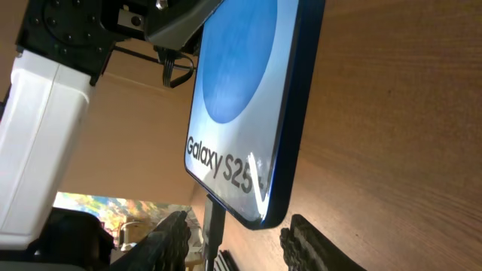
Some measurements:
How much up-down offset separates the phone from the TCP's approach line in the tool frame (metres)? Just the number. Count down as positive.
-0.068
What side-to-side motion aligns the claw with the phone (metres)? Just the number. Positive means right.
0.007
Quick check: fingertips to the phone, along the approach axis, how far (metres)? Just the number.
0.009
